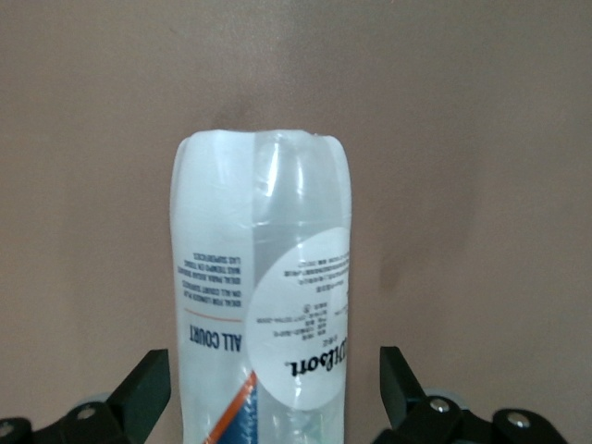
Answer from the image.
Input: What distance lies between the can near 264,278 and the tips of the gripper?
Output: Distance is 5.5 cm.
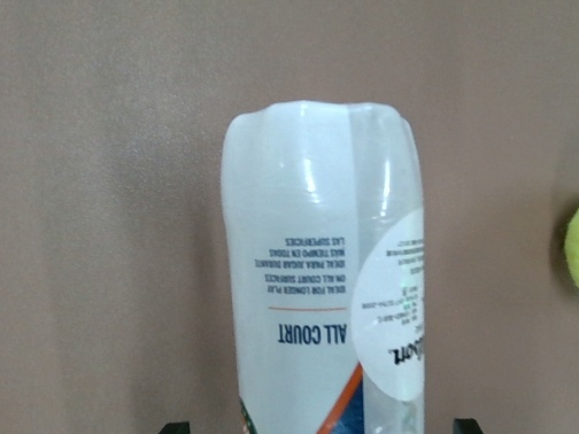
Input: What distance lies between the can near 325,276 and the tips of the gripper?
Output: Distance is 6.1 cm.
